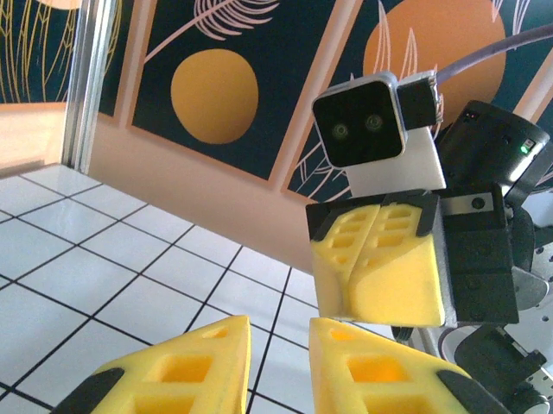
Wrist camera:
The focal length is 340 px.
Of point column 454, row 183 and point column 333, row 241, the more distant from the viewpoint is point column 454, row 183.
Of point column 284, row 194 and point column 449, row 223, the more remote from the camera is point column 284, row 194.
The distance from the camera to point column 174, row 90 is 670 millimetres.
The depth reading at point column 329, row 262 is 129 millimetres.
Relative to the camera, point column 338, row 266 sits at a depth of 125 millimetres.
